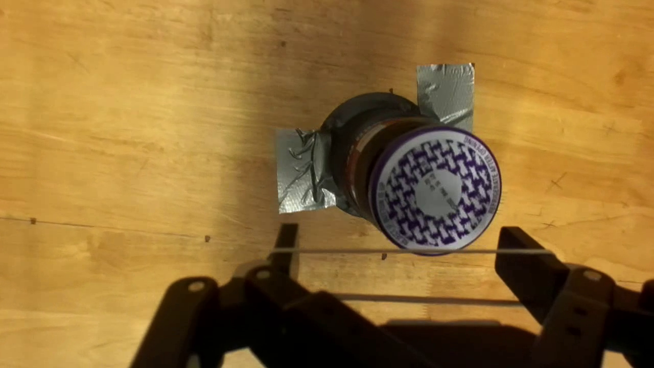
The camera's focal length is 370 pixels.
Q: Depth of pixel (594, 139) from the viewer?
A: 330 millimeters
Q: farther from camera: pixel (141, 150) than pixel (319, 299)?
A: yep
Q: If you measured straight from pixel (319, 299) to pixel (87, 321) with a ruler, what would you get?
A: 311 millimeters
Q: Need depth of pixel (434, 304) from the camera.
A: 347 millimeters
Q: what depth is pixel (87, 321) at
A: 317 millimeters
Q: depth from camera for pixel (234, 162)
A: 302 millimeters
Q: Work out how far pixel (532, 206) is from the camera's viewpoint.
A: 337 millimeters
